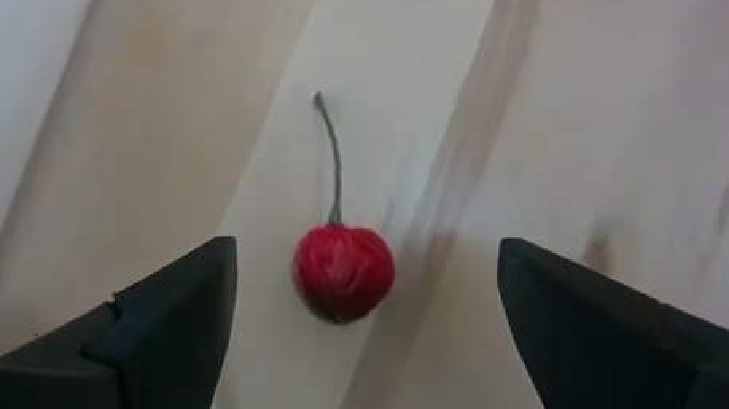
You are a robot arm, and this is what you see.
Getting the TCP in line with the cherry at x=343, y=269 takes 0.6 centimeters to the left and 0.4 centimeters down.
